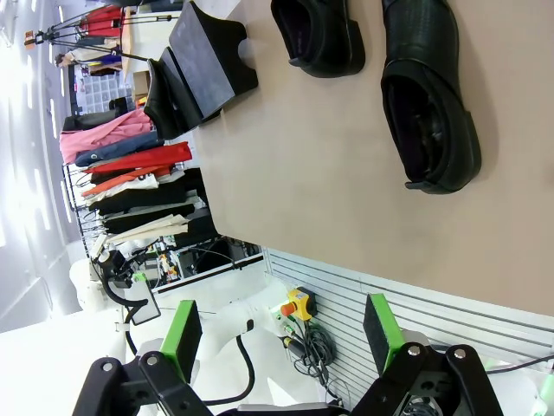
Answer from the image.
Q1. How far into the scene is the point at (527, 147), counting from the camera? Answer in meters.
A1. About 0.236 m

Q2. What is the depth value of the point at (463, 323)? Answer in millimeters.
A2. About 492 mm

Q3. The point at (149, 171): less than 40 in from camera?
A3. Nope

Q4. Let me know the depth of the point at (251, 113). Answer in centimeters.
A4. About 69.6 cm

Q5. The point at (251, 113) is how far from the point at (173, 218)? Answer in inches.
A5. About 61.6 in

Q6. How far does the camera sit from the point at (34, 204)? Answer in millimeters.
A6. About 3900 mm

